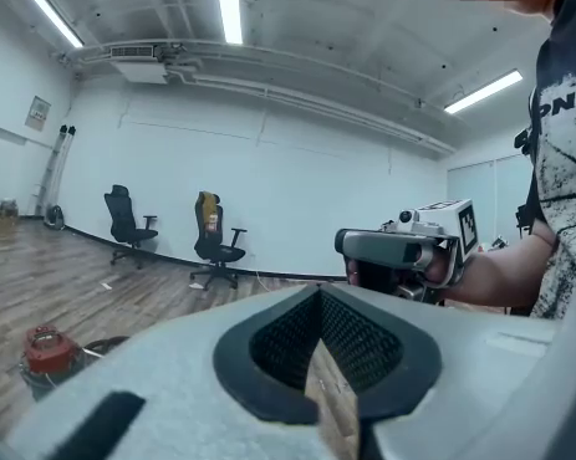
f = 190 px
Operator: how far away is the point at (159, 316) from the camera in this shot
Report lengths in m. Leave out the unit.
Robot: 1.542
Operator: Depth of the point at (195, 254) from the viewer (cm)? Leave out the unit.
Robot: 291.4
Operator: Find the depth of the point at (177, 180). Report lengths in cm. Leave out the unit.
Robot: 275.0
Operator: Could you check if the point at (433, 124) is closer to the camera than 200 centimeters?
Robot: no
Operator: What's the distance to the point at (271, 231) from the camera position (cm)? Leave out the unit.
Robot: 299.6
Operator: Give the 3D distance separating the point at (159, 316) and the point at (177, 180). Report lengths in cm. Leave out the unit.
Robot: 204.2
